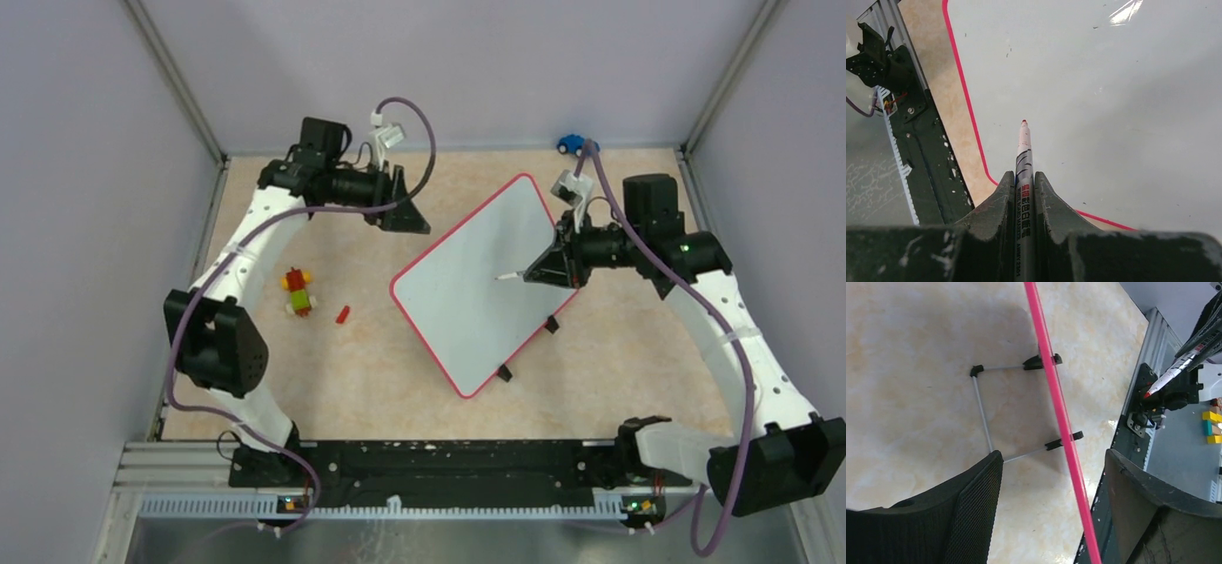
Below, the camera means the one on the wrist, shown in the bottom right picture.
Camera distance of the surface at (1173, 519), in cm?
6.1 centimeters.
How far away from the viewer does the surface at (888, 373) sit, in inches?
13.3 inches.
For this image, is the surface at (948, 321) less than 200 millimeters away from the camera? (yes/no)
No.
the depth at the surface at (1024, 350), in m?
0.458 meters.
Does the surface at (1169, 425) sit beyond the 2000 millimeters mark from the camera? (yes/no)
No.
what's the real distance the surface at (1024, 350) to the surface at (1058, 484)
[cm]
24.9 centimeters.
